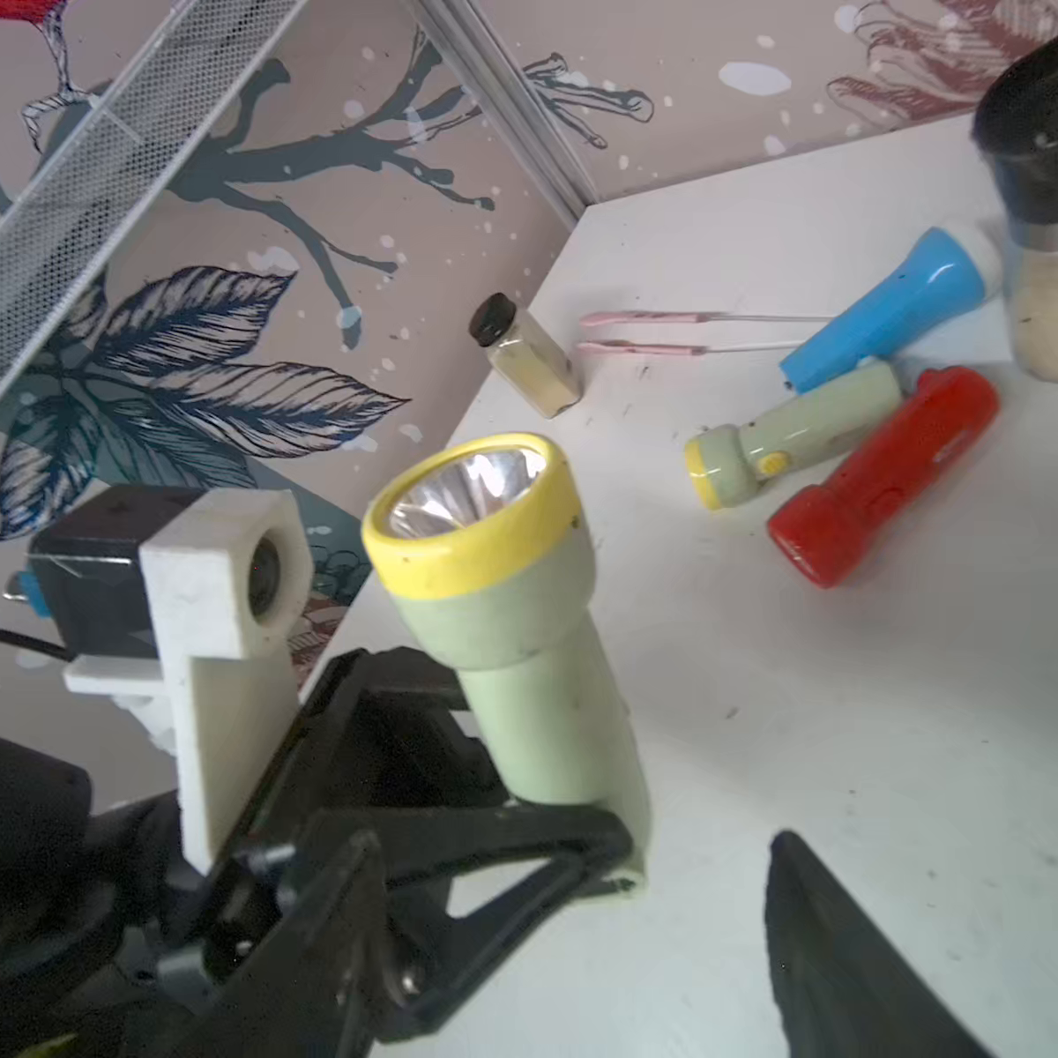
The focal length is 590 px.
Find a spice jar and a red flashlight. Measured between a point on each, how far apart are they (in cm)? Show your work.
Spice jar: at (523, 354), depth ≈ 49.4 cm
Red flashlight: at (829, 519), depth ≈ 29.4 cm
Offset in the image plane ≈ 21.2 cm
Depth offset = 49.4 - 29.4 = 20.0 cm
Straight-line distance = √(offset in the image plane² + depth offset²) = √(21.2² + 20.0²) = 29.1 cm
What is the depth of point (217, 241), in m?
0.541
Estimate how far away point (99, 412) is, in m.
0.514
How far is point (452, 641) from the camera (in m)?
0.126
